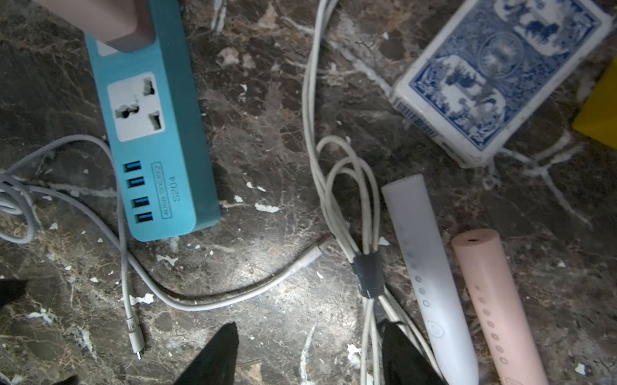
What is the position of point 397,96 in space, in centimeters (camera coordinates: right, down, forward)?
(5.3, -5.3, 14.1)

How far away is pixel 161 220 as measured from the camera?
148 millimetres

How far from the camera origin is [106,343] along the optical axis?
19.4 centimetres

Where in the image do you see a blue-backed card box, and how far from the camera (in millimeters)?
(497,72), 130 millimeters

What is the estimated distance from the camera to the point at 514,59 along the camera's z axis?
129mm

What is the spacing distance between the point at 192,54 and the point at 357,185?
0.147 m

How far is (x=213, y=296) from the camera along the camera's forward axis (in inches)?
7.06

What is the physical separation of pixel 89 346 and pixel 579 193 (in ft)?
1.268

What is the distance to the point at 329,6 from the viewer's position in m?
0.149

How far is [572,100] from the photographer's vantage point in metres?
0.142

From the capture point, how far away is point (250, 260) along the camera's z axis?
0.570ft

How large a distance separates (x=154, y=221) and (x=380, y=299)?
0.155 metres

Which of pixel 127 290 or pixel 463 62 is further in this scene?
pixel 127 290

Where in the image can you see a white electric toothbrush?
(422, 263)

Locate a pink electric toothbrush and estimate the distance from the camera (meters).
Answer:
[491, 312], 0.136 meters

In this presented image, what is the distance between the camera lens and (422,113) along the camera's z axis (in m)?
0.137

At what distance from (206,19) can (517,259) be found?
10.27 inches

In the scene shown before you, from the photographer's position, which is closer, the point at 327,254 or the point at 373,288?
the point at 373,288

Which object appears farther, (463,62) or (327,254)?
(327,254)

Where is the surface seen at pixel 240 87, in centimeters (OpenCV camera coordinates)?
(-4.8, -6.9, 16.8)
